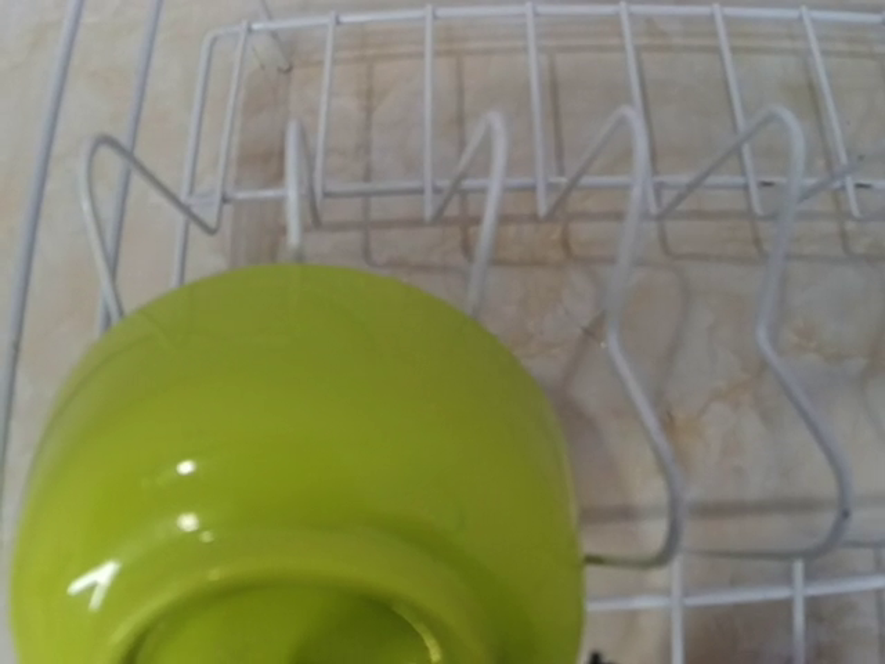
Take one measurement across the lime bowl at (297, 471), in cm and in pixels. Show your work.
Real size ≈ 8.8 cm
Opposite edges: (33, 464), (566, 464)
Size in the image = 566 − 33 = 533 px
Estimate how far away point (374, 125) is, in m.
0.224
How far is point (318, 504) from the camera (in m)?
0.088
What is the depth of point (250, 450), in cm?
9.2
